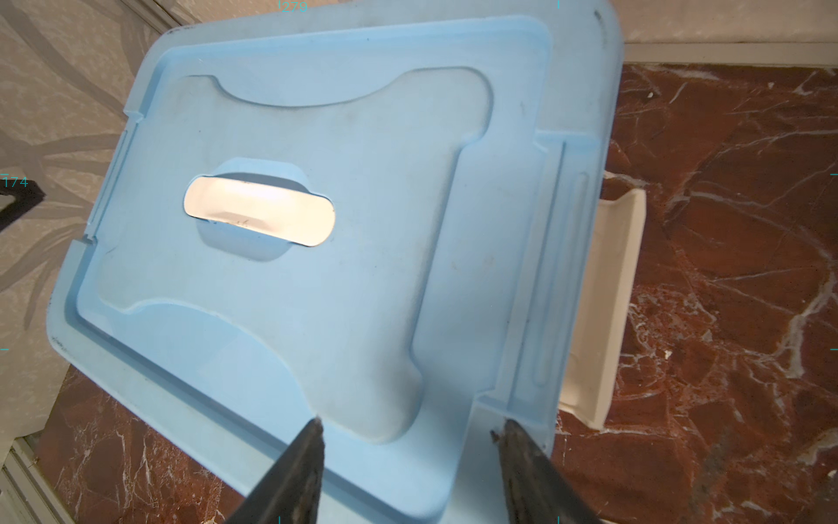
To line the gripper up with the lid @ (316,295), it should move 42 mm to the left and 11 mm up.
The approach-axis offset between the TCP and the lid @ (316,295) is 60 mm.
